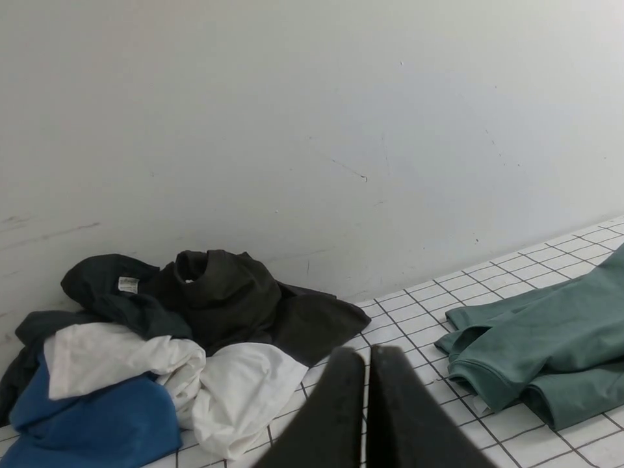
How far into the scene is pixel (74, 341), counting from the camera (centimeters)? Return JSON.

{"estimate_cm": 69.9}

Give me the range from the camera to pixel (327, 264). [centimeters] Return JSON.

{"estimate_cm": 84.8}

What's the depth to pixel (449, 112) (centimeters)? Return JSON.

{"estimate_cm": 83.0}

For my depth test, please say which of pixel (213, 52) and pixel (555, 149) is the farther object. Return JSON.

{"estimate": "pixel (555, 149)"}

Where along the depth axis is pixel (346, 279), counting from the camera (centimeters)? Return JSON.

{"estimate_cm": 86.1}

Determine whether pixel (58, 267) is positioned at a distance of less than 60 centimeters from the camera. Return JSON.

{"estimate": false}

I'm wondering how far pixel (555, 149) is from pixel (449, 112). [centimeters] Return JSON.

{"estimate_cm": 19.5}

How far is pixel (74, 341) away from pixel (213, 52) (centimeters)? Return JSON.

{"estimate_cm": 38.2}

